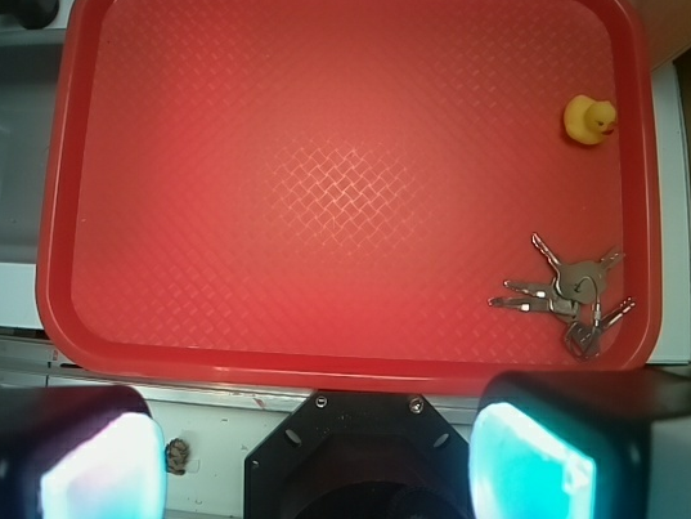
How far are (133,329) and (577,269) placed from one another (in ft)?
1.020

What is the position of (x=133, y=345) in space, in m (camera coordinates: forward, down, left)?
(0.287, 0.062, 0.150)

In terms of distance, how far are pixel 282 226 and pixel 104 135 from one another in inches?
6.01

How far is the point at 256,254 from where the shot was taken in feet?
0.973

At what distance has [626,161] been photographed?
1.011 ft

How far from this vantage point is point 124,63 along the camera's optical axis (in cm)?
30.3

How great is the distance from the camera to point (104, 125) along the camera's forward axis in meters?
0.299

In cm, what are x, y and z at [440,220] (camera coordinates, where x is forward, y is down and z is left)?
(30.1, -2.7, -6.6)

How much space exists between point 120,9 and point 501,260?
0.345 m

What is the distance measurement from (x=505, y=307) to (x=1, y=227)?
1.362 feet

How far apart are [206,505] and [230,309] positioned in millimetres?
143

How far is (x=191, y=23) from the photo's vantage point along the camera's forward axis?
0.308m

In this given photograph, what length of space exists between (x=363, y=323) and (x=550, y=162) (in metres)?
0.174

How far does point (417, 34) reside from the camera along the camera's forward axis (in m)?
0.314

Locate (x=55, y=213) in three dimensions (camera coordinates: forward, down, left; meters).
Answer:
(0.287, -0.034, 0.212)

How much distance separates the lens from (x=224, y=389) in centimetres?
29.7

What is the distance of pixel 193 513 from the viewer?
0.950 ft

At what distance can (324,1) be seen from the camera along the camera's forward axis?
12.37 inches
